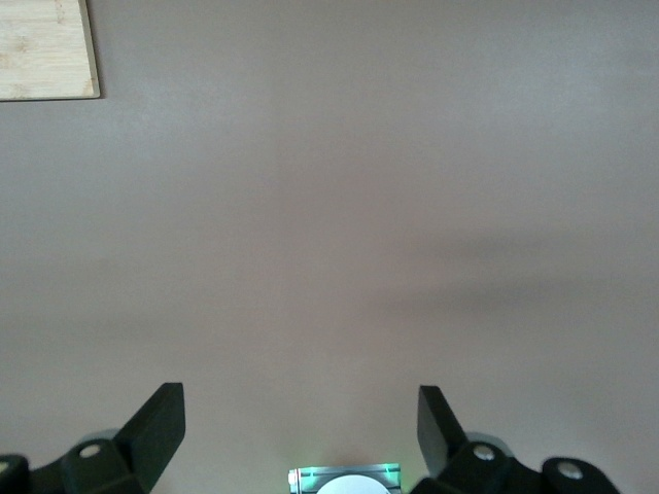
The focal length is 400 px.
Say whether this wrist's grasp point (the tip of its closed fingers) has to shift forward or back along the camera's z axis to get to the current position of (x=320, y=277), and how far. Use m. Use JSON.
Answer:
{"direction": "forward", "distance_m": 0.445}

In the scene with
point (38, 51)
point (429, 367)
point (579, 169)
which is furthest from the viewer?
point (429, 367)

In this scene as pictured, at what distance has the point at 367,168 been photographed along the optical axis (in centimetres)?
57.3

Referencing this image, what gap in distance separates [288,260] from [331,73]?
27.2 centimetres

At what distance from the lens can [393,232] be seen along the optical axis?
23.45 inches

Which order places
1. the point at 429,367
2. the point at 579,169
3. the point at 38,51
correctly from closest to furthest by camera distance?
the point at 38,51, the point at 579,169, the point at 429,367

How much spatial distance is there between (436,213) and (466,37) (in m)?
0.242

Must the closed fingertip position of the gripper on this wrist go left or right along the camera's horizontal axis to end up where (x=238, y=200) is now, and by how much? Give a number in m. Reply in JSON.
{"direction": "left", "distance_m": 0.126}

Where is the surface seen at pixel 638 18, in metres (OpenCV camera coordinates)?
(0.413, -0.311, 0.535)

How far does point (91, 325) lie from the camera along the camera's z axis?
2.032ft

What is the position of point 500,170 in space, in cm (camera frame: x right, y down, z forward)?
(24.6, -11.4, 57.8)

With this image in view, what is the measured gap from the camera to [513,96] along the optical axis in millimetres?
554

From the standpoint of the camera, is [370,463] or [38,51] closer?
[38,51]

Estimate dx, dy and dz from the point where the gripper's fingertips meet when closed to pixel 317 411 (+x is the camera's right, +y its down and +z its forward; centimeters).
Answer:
(-1.3, 21.1, 49.9)

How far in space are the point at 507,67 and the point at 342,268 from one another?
1.197ft

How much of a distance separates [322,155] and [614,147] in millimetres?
424

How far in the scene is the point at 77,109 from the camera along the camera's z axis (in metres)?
0.546

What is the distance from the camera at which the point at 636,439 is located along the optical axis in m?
0.690

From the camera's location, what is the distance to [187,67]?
0.537 m

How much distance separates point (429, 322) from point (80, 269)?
54.3 cm

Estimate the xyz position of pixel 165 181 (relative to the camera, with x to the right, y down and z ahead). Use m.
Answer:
(-0.240, -0.097, 0.571)

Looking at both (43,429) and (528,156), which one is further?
(43,429)

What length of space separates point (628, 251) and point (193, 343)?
69.5cm

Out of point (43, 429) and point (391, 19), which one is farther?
point (43, 429)

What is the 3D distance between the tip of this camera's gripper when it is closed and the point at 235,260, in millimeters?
459

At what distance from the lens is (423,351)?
64.2 centimetres

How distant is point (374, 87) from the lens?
548mm
